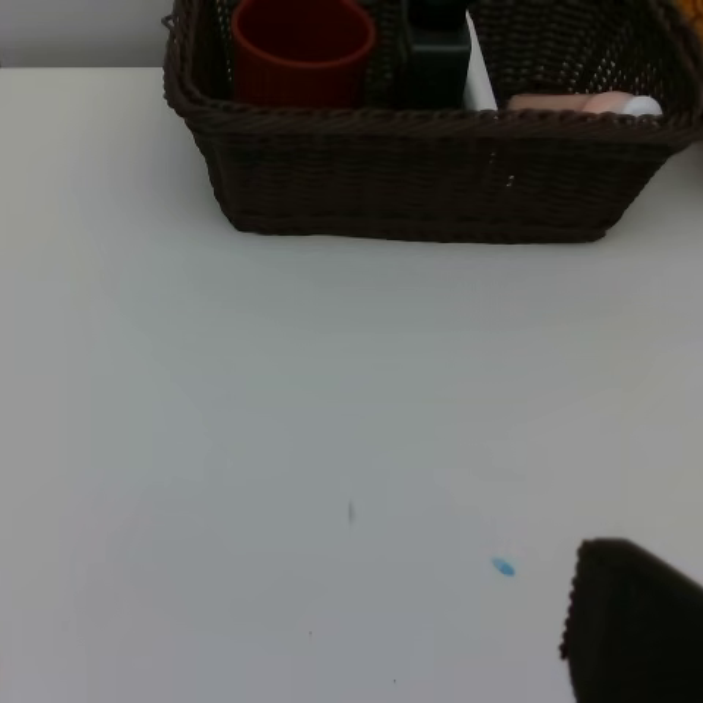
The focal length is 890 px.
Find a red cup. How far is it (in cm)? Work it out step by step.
Location: (302, 50)
Edges: (235, 54), (369, 54)
Size in the image = 369 − 235 = 134 px
Physical size ≈ 7.4 cm
Distance = focal length × physical size ÷ size in the image = 890 × 7.4 ÷ 134 = 49.1 cm
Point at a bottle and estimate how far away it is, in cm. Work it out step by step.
Location: (437, 35)
Edges: (400, 54), (470, 54)
Size in the image = 470 − 400 = 70 px
Physical size ≈ 3.6 cm
Distance = focal length × physical size ÷ size in the image = 890 × 3.6 ÷ 70 = 45.8 cm
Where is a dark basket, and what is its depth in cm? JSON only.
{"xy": [495, 176], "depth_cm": 47.7}
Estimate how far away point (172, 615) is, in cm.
37.8
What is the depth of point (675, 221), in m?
0.55
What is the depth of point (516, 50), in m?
0.60
